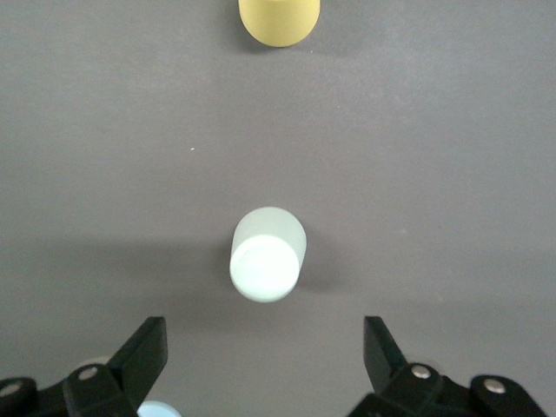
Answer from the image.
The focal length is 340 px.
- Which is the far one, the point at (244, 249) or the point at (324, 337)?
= point at (324, 337)
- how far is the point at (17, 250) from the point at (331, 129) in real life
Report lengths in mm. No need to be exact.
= 350
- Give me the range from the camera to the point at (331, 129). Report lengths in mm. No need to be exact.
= 328
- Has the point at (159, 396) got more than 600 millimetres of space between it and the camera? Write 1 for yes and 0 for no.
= 0
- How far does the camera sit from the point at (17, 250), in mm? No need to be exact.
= 351
